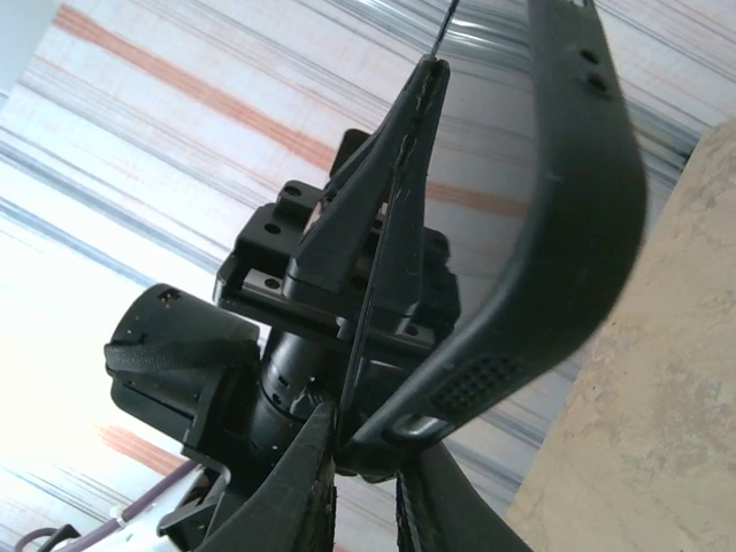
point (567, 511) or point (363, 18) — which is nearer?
point (567, 511)

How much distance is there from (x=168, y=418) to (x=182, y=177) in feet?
1.756

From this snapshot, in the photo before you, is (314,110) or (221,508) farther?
(314,110)

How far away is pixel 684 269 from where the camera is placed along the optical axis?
1.702 feet

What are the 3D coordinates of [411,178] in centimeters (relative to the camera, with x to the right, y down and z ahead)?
(1.4, -2.9, 13.9)

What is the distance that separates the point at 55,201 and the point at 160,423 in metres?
0.608

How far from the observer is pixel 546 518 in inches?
20.74

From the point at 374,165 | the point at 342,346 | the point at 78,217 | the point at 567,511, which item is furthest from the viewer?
the point at 78,217

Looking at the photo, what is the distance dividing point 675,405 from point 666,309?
126 mm

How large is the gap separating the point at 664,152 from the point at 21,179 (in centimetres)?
97.1

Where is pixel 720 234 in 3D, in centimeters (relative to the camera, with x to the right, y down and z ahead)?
(39.0, -4.3, 49.3)

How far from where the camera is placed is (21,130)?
26.97 inches

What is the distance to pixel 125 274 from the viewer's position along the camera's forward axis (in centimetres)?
68.4

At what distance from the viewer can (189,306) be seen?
9.16 inches

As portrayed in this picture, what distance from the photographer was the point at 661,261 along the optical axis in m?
0.566

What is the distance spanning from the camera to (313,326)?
0.167 m

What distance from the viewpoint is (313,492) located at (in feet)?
0.212

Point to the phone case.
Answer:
[575,194]
